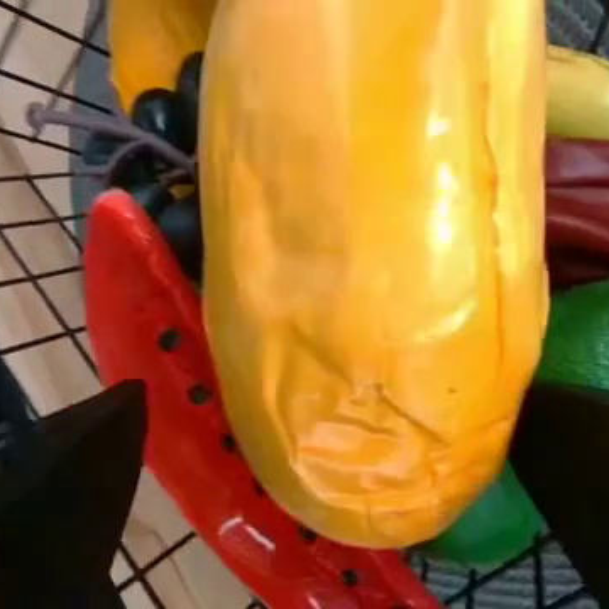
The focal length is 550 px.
Question: Were the photo reflected across its vertical midline, where would the watermelon slice near (159, 354) end up, right or left?
Answer: right

Question: If this photo were flipped left-to-right, would the orange mango near (373, 252) be to the right or left of the watermelon slice near (159, 354)?
Answer: left

Question: Starting at the camera, which would the arm touch after the longer straight move, the watermelon slice near (159, 354) or the orange mango near (373, 252)?
Answer: the watermelon slice

